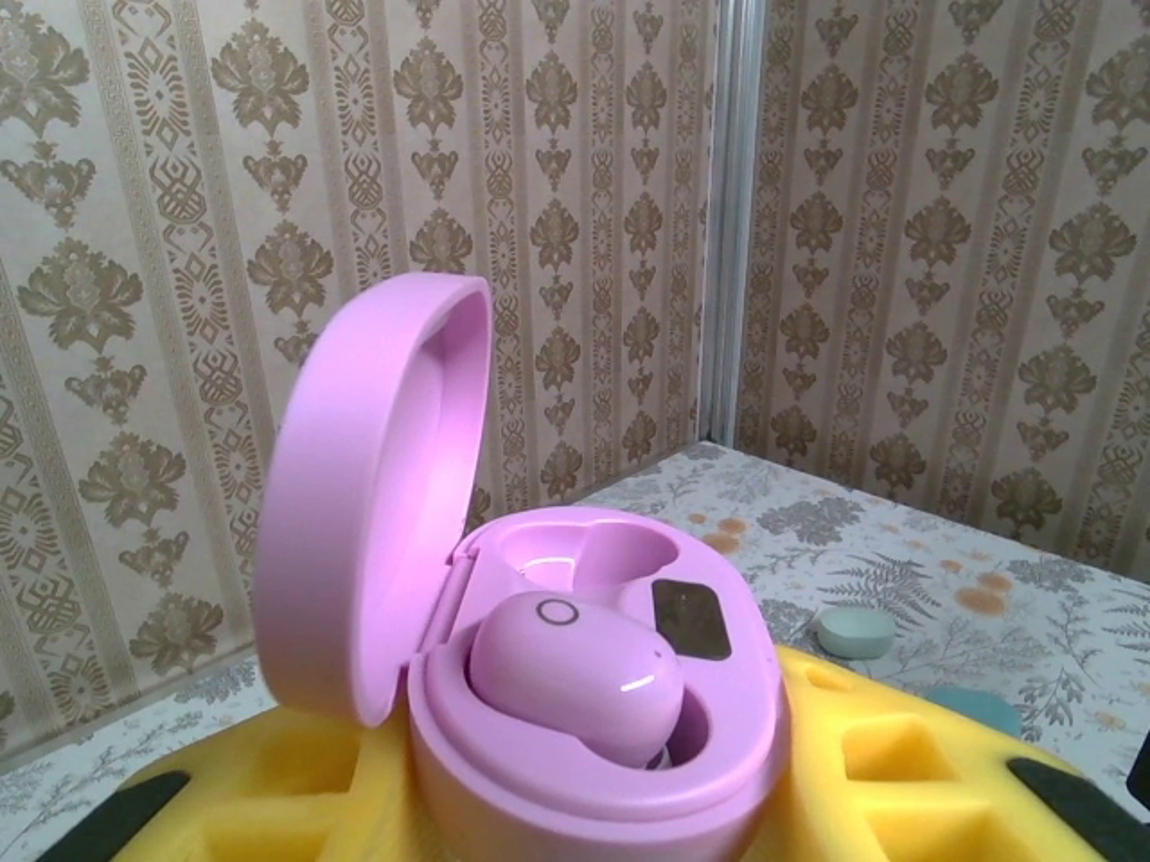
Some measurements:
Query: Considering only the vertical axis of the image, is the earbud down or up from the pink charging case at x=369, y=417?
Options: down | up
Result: down
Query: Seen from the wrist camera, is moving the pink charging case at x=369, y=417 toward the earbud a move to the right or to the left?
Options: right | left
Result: right
